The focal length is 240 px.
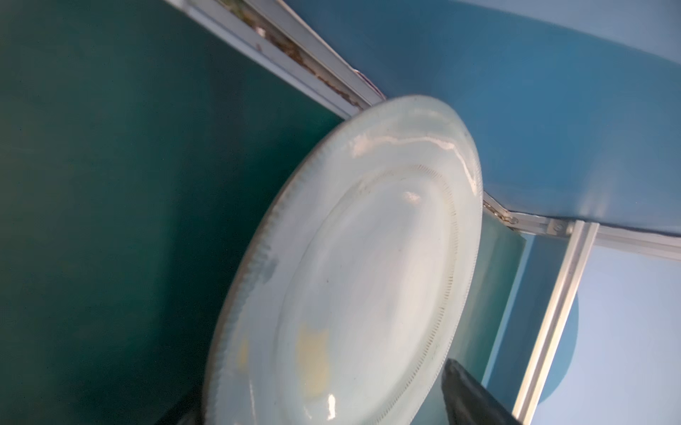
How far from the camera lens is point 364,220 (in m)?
0.110

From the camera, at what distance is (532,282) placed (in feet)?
1.557

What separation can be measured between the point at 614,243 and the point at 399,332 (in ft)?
1.676

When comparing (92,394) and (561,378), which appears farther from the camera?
(561,378)

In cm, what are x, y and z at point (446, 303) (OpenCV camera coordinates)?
(8.9, 5.1, 19.2)

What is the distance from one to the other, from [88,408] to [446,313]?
0.678 ft

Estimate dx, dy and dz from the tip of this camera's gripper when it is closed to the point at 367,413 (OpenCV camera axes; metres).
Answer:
(0.022, 0.057, 0.062)

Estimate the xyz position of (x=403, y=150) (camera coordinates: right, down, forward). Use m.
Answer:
(0.030, -0.035, 0.106)

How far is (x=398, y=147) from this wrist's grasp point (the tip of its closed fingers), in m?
0.091

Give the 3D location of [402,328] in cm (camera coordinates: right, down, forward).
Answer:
(4.5, 5.9, 16.3)

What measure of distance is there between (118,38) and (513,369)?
65.2cm

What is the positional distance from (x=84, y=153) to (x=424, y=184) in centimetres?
13.1

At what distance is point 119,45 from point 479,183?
0.581 ft

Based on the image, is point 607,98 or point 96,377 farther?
point 607,98

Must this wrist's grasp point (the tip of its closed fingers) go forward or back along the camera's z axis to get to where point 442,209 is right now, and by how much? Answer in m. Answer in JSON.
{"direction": "forward", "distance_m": 0.055}

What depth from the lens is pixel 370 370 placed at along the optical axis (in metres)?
0.151

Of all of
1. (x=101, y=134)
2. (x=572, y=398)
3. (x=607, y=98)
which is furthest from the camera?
(x=572, y=398)

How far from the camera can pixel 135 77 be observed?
0.211ft

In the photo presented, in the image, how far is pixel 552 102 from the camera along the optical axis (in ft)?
0.436

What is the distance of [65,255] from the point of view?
0.204 feet

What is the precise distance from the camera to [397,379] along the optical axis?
0.578 ft

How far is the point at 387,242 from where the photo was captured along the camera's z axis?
0.128m

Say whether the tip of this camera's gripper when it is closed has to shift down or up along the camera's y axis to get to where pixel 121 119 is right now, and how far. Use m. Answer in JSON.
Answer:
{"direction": "up", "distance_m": 0.080}

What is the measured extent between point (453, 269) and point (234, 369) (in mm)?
164

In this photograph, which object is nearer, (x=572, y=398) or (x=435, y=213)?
(x=435, y=213)

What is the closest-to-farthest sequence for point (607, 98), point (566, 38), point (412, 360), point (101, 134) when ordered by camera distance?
point (101, 134) < point (566, 38) < point (607, 98) < point (412, 360)

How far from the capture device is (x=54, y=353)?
6.5cm
